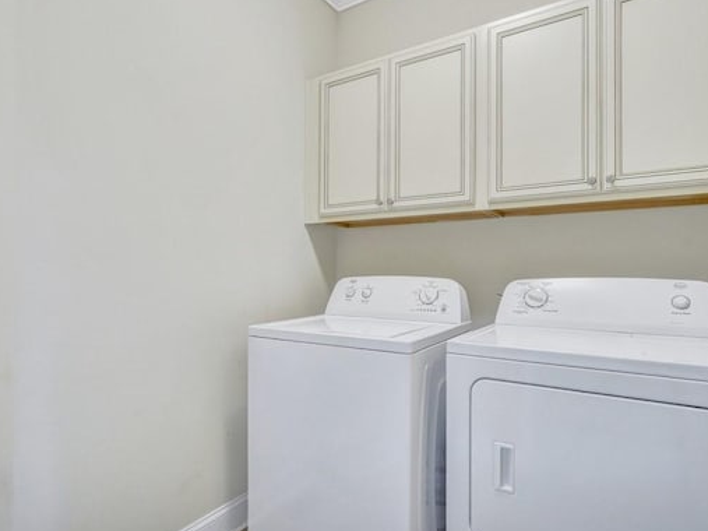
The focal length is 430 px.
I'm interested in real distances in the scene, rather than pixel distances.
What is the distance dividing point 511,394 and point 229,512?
4.13 feet

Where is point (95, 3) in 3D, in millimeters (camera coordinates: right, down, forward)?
(-786, -795, 1284)

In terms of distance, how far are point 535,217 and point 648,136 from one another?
0.54 meters

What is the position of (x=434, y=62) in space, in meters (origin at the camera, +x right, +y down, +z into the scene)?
(0.34, -0.86, 1.85)

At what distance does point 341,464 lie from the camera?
137cm

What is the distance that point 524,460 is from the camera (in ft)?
3.80

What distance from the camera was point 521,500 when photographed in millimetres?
1164

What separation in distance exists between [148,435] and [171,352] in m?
0.28

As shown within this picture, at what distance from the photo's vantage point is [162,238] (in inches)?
58.1

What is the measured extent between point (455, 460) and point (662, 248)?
3.86 feet

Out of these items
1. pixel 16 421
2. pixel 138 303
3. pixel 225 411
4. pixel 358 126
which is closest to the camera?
pixel 16 421

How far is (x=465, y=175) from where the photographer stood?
1779mm

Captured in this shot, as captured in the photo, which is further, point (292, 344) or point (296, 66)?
point (296, 66)

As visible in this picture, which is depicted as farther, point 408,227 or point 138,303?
point 408,227

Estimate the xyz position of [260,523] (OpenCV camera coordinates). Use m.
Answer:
(-0.34, 0.94, 1.55)

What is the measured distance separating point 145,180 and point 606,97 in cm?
160

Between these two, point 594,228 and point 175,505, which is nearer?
point 175,505

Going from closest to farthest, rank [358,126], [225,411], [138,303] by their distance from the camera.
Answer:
[138,303]
[225,411]
[358,126]

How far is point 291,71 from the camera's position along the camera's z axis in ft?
6.84

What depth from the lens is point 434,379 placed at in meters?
1.41

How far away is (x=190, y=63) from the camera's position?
5.20ft

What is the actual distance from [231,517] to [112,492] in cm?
57

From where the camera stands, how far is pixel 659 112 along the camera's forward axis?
145 centimetres
